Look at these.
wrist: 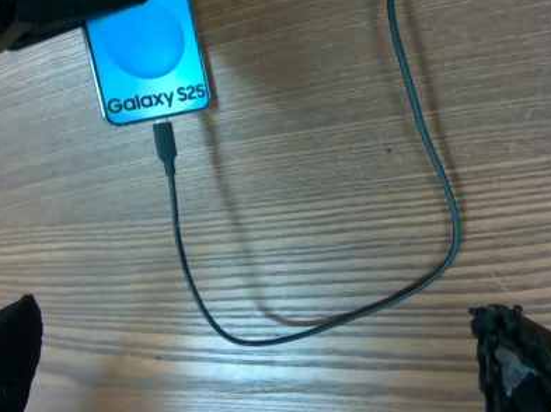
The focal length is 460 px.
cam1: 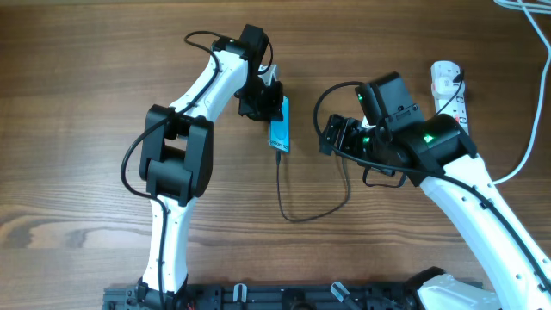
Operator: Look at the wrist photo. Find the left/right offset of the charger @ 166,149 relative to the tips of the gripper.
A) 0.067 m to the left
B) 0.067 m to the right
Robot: A)
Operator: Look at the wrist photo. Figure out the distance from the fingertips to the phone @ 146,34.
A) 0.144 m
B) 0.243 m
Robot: B)
